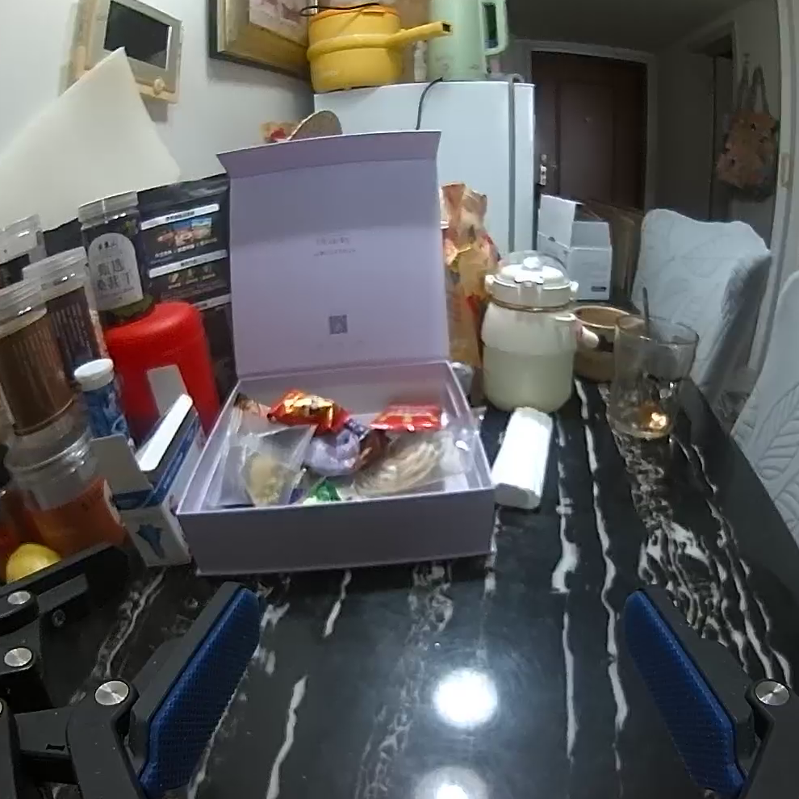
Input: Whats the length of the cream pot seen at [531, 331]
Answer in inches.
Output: 6.3
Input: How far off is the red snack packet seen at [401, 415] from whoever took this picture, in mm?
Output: 433
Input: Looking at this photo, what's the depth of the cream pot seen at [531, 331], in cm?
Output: 46.2
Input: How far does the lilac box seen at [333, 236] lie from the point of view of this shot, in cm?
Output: 47.2
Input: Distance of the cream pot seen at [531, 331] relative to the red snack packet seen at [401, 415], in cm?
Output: 14.9
